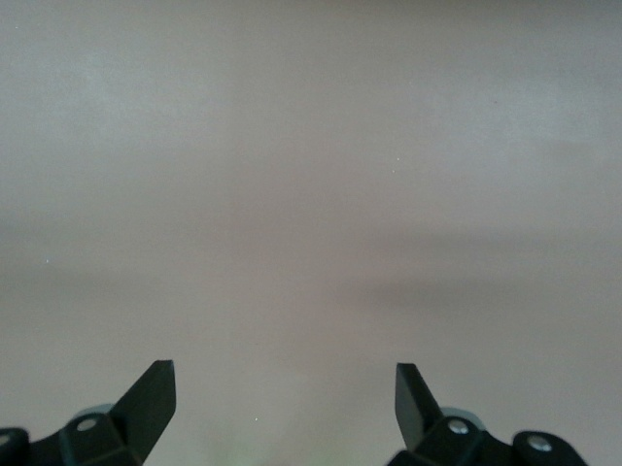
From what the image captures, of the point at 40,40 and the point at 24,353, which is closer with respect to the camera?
the point at 40,40

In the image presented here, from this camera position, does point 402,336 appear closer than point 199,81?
No

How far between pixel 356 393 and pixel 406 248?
0.265 m

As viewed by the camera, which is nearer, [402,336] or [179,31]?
[179,31]

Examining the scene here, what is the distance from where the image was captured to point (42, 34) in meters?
0.504

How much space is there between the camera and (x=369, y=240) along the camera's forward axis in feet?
1.916

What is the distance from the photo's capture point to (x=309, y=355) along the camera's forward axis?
619 mm

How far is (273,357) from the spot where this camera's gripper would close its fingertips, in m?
0.478

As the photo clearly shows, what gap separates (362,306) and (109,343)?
410 mm

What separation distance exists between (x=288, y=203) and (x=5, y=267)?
441 mm

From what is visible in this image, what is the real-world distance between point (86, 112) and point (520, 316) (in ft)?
2.429

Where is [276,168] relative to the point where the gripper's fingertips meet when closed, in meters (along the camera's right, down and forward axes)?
(-0.044, -0.157, 0.391)

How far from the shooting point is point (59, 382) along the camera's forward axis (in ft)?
1.999

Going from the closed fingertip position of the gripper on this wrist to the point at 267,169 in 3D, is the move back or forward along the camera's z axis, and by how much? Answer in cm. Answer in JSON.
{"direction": "forward", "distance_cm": 39.1}

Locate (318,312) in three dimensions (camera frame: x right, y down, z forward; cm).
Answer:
(0.8, 12.5, 60.4)

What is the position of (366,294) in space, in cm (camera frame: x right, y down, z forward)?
(8.5, 9.6, 60.2)

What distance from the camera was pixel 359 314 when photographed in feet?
1.995

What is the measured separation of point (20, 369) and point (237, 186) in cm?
46.3

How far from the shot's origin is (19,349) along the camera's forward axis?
594 millimetres

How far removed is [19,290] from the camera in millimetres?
574

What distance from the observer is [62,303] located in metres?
0.582

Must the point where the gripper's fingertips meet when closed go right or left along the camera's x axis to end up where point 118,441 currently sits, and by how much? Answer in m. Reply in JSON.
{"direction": "left", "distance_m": 0.047}

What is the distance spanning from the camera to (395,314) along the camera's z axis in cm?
61.1

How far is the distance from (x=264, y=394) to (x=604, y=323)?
58.7cm

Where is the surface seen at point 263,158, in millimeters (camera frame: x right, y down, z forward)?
(-73, -111, 551)
